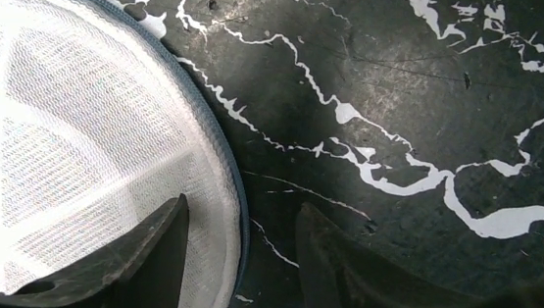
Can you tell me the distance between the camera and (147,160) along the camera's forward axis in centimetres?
13.9

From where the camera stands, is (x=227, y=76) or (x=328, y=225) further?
(x=227, y=76)

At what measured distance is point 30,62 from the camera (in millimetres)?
130

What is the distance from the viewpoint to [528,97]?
140 mm

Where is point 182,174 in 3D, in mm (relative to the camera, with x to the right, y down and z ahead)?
(-30, 7, 140)

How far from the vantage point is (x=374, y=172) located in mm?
148

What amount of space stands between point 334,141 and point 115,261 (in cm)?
8.4

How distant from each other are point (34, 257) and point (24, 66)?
67 mm

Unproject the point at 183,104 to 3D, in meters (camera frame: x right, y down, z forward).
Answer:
(-0.028, -0.016, 0.133)

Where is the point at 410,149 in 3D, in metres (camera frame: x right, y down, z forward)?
(0.046, -0.001, 0.146)

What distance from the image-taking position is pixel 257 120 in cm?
14.3

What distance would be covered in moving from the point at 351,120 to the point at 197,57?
0.055 m

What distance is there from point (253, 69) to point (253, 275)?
7.6 cm

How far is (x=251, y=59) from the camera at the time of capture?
13.8cm

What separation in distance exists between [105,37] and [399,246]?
0.402 feet

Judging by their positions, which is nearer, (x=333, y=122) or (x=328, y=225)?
(x=328, y=225)

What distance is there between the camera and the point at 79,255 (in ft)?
0.478

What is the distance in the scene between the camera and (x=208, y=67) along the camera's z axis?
139 millimetres

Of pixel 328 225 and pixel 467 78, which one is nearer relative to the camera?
pixel 328 225

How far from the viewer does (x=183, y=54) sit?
0.138m
